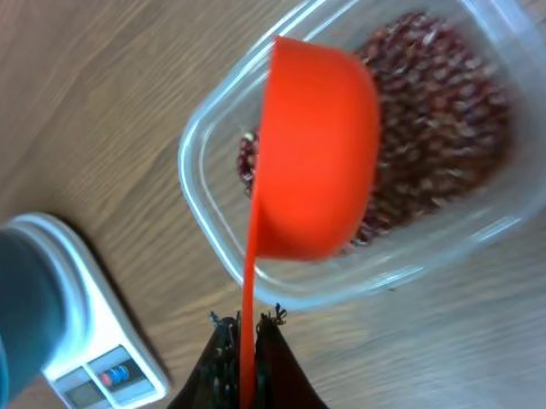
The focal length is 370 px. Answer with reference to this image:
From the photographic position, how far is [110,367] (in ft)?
1.114

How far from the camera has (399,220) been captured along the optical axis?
0.183 m

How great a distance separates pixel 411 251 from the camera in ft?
0.551

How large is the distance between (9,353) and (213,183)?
20.7 centimetres

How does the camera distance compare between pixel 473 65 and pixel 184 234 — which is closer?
pixel 473 65

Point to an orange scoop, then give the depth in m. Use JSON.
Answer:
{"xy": [316, 149], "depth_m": 0.098}

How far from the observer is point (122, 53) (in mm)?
281

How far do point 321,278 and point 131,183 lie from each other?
7.61 inches

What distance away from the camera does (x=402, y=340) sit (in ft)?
0.784

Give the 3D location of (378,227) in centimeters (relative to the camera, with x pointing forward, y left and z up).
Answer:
(18.9, -5.3, -1.2)

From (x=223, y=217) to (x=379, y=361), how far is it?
14.8cm

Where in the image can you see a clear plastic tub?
[532,193]

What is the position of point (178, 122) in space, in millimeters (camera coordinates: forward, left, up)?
(273, 71, 62)

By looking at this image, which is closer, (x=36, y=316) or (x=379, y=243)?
(x=379, y=243)

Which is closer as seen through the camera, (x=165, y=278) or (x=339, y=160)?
(x=339, y=160)

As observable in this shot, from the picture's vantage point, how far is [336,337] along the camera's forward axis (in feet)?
0.846

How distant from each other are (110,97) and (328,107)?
0.829 ft

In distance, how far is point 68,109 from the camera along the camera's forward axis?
31.7 centimetres

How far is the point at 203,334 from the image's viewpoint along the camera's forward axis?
1.015 ft
